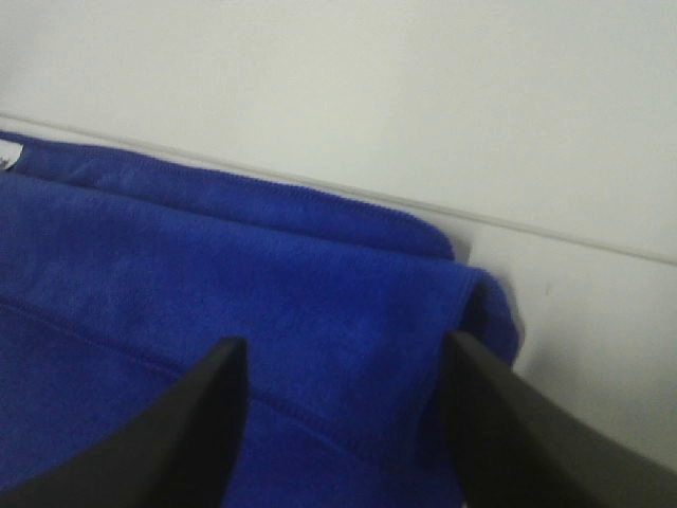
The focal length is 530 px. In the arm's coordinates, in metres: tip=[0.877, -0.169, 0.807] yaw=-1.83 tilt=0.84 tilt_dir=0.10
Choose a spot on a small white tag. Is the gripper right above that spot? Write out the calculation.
Small white tag: at (11, 150)
Going straight down, the gripper lands at: (400, 399)
Gap right in the picture ≈ -0.220 m
Gap up in the picture ≈ 0.144 m
Picture right, in the arm's axes = (cos(yaw), sin(yaw)) = (cos(-1.83), sin(-1.83)) = (-0.256, -0.967)
Picture up, in the arm's axes = (-sin(yaw), cos(yaw)) = (0.967, -0.256)
Move = gap right × picture right + gap up × picture up = -0.220 × (-0.256, -0.967) + 0.144 × (0.967, -0.256) = (0.196, 0.176) m
Goal = tip + move = (0.877, -0.169) + (0.196, 0.176) = (1.073, 0.007) m
Length of the move = √(0.196² + 0.176²) = 0.263 m
Lined up (within 0.02 m)? 0.263 ≥ 0.02, so no
